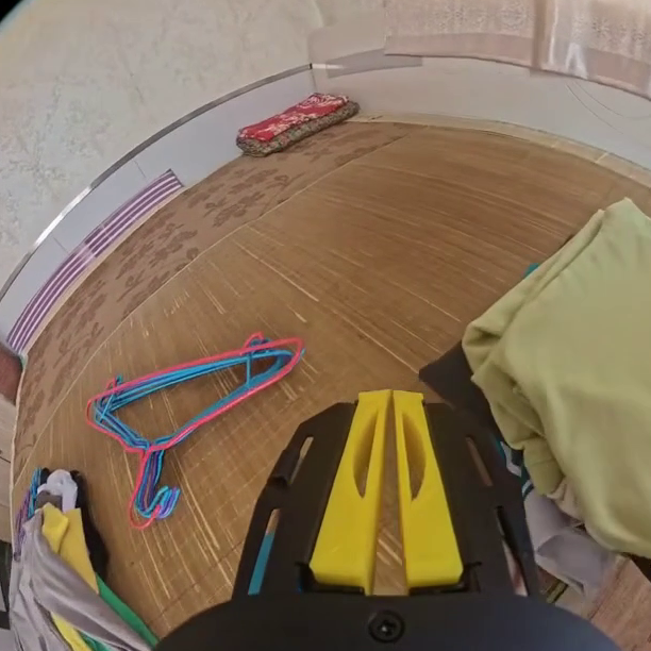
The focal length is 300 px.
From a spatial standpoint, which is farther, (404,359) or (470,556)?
(404,359)

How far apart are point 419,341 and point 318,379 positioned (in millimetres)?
141

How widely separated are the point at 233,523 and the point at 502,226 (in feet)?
2.06

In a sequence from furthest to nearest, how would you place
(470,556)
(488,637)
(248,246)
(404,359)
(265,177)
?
1. (265,177)
2. (248,246)
3. (404,359)
4. (470,556)
5. (488,637)

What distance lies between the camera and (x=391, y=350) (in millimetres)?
386

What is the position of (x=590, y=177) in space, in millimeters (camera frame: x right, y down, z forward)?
(628, -431, 534)

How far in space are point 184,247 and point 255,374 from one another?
2.248ft

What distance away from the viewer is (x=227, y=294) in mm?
620

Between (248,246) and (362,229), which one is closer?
(362,229)

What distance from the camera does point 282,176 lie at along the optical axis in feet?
3.43

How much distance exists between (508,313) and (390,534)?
0.23m

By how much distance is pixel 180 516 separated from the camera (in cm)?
33.1

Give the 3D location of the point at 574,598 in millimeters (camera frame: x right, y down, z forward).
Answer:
(212, 237, 126)

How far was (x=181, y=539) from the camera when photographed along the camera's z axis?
30.9 centimetres

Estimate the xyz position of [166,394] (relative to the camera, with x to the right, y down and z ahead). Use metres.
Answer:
(-0.281, 0.104, 0.489)

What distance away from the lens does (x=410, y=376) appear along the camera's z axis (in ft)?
1.15

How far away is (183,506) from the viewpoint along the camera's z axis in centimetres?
33.9

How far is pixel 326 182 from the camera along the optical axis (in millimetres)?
857

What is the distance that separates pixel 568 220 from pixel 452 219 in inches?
9.10

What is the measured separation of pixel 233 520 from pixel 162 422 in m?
0.22

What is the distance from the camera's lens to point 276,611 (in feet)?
0.14

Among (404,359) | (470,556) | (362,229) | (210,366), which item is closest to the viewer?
(470,556)
